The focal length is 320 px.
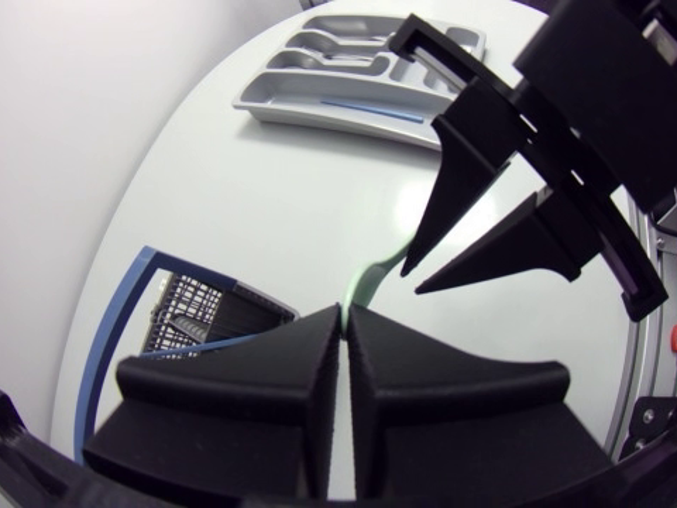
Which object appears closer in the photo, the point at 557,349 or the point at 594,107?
the point at 594,107

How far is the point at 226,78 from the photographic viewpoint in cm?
61.5

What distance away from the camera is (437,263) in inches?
13.08

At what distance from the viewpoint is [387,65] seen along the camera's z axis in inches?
17.02

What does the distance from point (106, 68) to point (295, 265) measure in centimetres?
58.6

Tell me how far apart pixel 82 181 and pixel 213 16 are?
0.556m

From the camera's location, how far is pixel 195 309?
323mm

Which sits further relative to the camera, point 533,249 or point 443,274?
point 443,274

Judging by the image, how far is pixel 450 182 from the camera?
114 mm

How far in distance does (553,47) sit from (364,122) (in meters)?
0.362

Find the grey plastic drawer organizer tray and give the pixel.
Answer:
(330,71)

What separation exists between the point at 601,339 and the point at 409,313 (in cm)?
21.9

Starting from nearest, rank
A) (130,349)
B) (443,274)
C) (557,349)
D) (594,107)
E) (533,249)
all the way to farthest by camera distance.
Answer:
(594,107)
(533,249)
(443,274)
(557,349)
(130,349)

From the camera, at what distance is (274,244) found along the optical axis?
404 millimetres

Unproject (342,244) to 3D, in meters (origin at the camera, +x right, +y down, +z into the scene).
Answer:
(0.004, -0.011, 0.376)

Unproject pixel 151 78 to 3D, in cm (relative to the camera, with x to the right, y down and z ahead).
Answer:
(-43.5, -39.3, 56.1)

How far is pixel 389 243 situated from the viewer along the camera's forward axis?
0.359 m

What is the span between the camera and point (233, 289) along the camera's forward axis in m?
0.256
